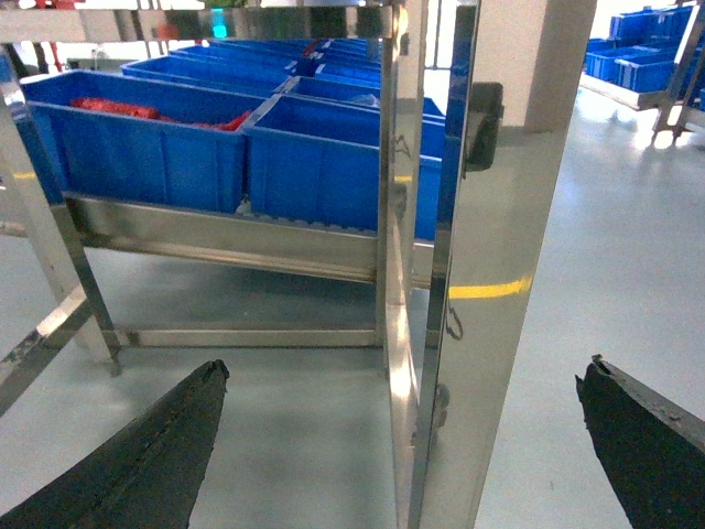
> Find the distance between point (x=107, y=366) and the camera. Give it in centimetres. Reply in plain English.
In this image, the depth of point (x=107, y=366) is roughly 88.3 centimetres.
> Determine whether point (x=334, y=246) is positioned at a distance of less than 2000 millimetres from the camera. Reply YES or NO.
YES.
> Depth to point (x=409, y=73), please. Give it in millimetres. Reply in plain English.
The distance between the lens and point (x=409, y=73) is 616 millimetres.
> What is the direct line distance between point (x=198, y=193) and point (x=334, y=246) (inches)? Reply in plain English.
Point (x=198, y=193) and point (x=334, y=246) sit about 11.2 inches from each other.
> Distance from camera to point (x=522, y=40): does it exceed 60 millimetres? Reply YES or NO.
YES.
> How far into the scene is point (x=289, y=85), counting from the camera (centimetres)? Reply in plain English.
The distance between the lens and point (x=289, y=85) is 129.7 centimetres.
